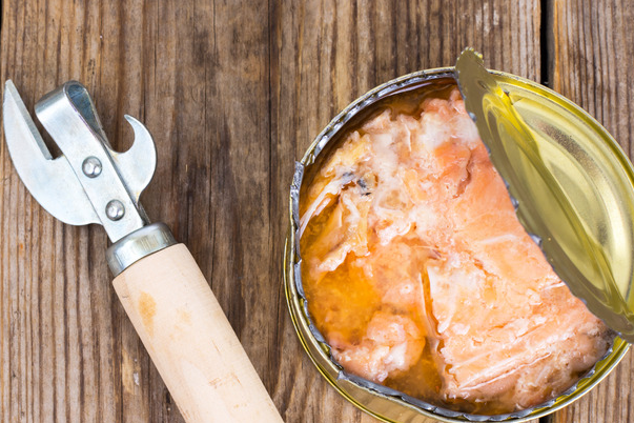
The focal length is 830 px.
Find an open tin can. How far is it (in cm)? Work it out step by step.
Location: (571, 162)
Endpoints: (325, 377), (618, 149)
Apparent span = √((618 − 325)² + (377 − 149)²) = 371 px
Physical span ≈ 8.9 cm
Distance = focal length × physical span ÷ apparent span = 830 × 8.9 ÷ 371 = 19.9 cm
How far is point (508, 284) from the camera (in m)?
0.190
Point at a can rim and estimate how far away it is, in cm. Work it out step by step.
Location: (435, 411)
Endpoints: (303, 156), (612, 367)
Apparent span = √((612 − 303)² + (367 − 156)²) = 374 px
Physical span ≈ 8.5 cm
Distance = focal length × physical span ÷ apparent span = 830 × 8.5 ÷ 374 = 18.9 cm
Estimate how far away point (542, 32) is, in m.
0.232
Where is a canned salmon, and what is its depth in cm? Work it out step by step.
Location: (474, 248)
Endpoints: (313, 144), (597, 381)
Apparent span = √((597 − 313)² + (381 − 144)²) = 370 px
Physical span ≈ 8.5 cm
Distance = focal length × physical span ÷ apparent span = 830 × 8.5 ÷ 370 = 19.1 cm
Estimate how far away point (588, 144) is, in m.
0.201
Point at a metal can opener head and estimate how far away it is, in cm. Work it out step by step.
Location: (85, 168)
Endpoints: (5, 82), (157, 248)
Apparent span = √((157 − 5)² + (248 − 82)²) = 225 px
Physical span ≈ 5.5 cm
Distance = focal length × physical span ÷ apparent span = 830 × 5.5 ÷ 225 = 20.3 cm
